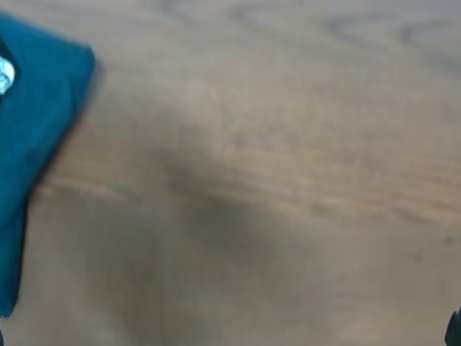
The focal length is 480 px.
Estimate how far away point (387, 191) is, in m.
0.448
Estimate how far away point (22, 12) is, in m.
0.507
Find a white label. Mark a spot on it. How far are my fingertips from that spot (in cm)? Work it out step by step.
Where the fingertips would meet: pixel (222, 329), depth: about 9.5 cm
White label: pixel (0, 66), depth: about 36.9 cm
Forward = object depth - fingertip depth = 36.9 - 9.5 = 27.4 cm
Right of the fingertips: about -17.6 cm
Down from the fingertips: about -10.8 cm
Straight-line distance = sqrt(forward^2 + right^2 + down^2) = sqrt(27.4^2 + (-17.6)^2 + (-10.8)^2) = 34.3 cm
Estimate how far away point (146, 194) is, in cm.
41.2
